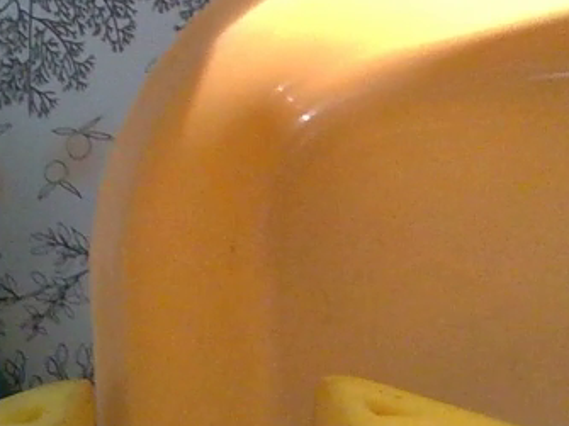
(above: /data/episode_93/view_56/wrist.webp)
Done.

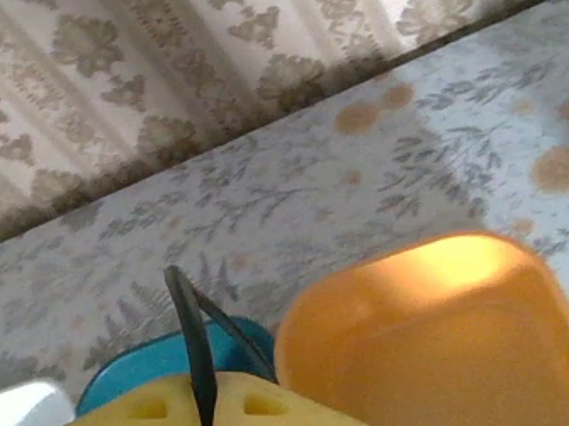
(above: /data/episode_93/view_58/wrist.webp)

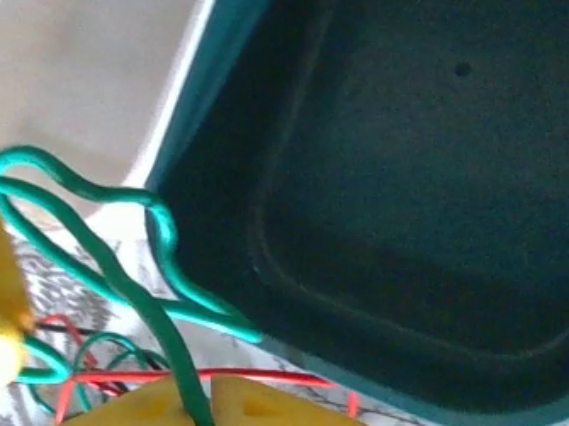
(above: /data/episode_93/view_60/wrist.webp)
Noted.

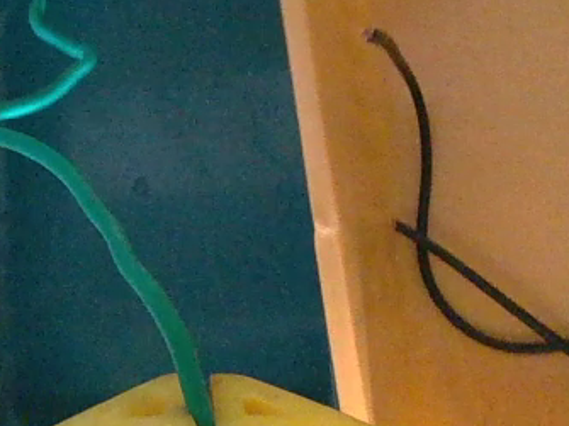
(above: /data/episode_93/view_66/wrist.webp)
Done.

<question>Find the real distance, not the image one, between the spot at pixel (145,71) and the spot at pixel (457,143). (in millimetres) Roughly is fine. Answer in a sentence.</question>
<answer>From the spot at pixel (145,71) to the spot at pixel (457,143) it is 116 millimetres.</answer>
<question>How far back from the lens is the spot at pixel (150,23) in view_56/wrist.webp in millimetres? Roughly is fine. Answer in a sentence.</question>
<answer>Measured from the camera, the spot at pixel (150,23) in view_56/wrist.webp is 155 millimetres away.</answer>
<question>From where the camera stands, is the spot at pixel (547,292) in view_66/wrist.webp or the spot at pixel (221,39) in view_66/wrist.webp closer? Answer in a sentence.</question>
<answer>Of the spot at pixel (547,292) in view_66/wrist.webp and the spot at pixel (221,39) in view_66/wrist.webp, the camera is closer to the spot at pixel (547,292) in view_66/wrist.webp.</answer>
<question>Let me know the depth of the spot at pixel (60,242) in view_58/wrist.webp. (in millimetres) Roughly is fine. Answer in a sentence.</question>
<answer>The estimated depth of the spot at pixel (60,242) in view_58/wrist.webp from the camera is 687 millimetres.</answer>
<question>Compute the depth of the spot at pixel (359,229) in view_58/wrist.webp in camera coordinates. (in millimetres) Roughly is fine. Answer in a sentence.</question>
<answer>The spot at pixel (359,229) in view_58/wrist.webp lies at roughly 530 millimetres from the camera.</answer>
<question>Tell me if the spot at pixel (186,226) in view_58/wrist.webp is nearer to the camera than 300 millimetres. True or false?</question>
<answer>False</answer>
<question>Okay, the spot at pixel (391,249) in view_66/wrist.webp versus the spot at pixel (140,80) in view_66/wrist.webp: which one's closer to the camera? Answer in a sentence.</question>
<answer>Of the spot at pixel (391,249) in view_66/wrist.webp and the spot at pixel (140,80) in view_66/wrist.webp, nearest the camera position is the spot at pixel (391,249) in view_66/wrist.webp.</answer>
